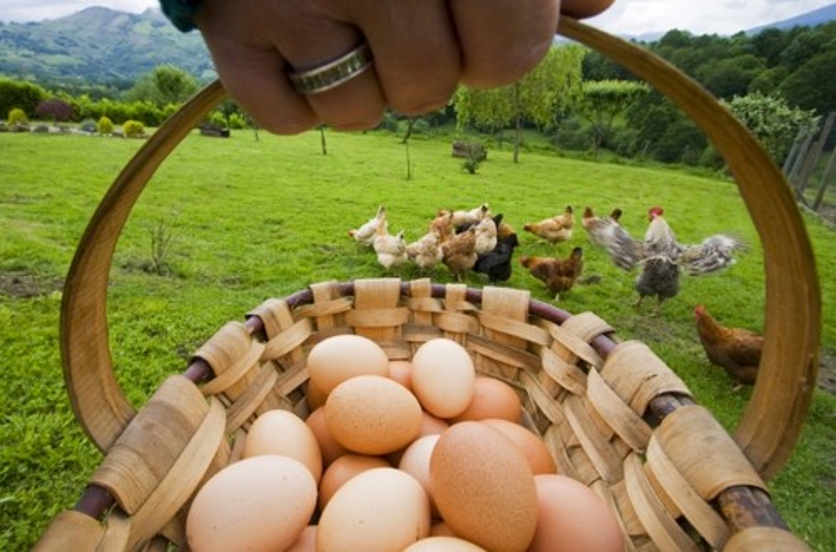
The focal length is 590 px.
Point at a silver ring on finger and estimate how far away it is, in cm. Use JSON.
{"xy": [333, 72], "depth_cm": 16.0}
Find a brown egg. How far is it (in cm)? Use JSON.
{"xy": [372, 415], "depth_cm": 30.4}
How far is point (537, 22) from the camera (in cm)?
15.4
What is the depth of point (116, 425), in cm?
25.0
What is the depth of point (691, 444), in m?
0.244
